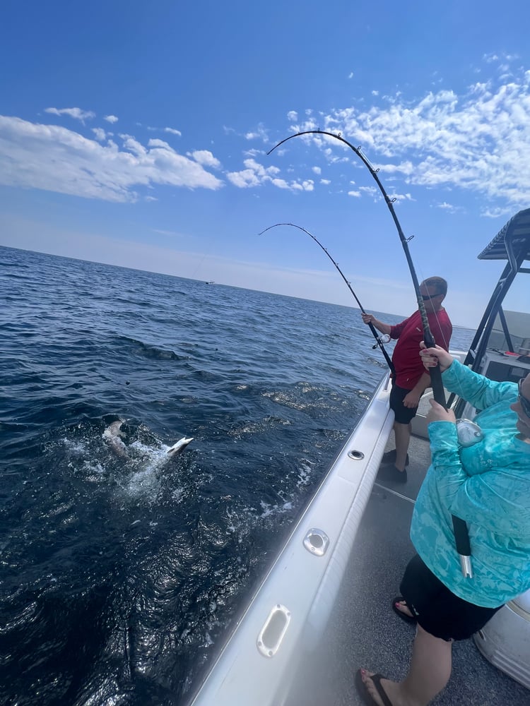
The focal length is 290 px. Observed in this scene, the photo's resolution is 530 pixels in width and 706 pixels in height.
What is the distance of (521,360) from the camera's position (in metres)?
3.53

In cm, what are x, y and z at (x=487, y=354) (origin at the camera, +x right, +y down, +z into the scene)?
(283, 1, 374)

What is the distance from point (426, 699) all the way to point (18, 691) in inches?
96.7

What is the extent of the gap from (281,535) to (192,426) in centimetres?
258

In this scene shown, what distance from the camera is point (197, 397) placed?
6.34 m

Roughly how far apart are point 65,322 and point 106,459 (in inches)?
378

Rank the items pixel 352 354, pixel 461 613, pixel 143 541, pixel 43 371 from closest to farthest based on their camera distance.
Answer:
pixel 461 613 → pixel 143 541 → pixel 43 371 → pixel 352 354

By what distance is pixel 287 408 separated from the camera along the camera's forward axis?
21.1 ft

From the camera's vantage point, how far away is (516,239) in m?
3.48

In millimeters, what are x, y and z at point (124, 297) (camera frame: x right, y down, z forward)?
(-10083, -3968, 21094)

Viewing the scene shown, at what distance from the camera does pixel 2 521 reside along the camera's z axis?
9.66ft

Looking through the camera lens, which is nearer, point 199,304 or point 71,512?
point 71,512

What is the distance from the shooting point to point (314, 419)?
6.17 metres

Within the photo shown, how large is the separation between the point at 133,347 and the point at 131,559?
24.8 ft

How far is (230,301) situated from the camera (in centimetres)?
3572

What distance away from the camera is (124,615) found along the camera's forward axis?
235 cm

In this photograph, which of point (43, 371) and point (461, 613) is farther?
point (43, 371)

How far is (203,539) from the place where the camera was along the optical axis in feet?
10.0

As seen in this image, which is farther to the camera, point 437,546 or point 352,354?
point 352,354

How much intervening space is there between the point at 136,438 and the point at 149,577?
231cm

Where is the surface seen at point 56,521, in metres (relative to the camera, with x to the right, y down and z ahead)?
(-2.15, 1.73, 3.03)

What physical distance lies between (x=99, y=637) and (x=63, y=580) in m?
0.61

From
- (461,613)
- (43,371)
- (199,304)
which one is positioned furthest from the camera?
(199,304)
